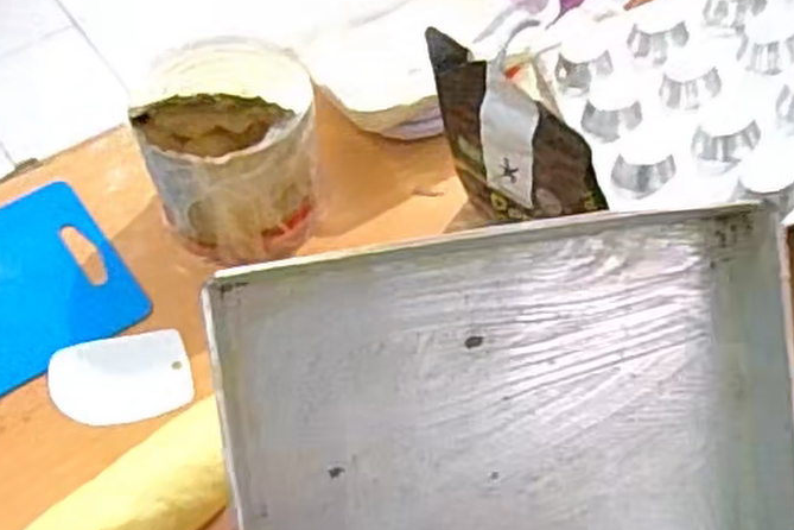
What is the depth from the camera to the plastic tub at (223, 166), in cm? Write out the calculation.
Edge pixels: (222, 38), (222, 267)
True size across the view ≈ 20.5 cm
Size in pixels = 267 − 38 = 229 px
Focal length ≈ 900 px
Distance from the camera = focal length × true size ÷ size in pixels = 900 × 20.5 ÷ 229 = 80.6 cm
